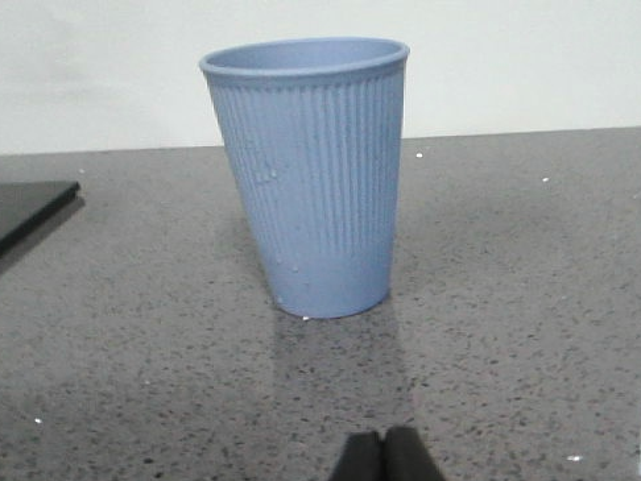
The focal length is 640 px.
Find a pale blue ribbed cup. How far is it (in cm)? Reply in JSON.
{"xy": [307, 108], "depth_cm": 22.8}
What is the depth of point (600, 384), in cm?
23.6
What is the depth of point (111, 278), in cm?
33.6
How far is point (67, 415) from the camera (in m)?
0.236
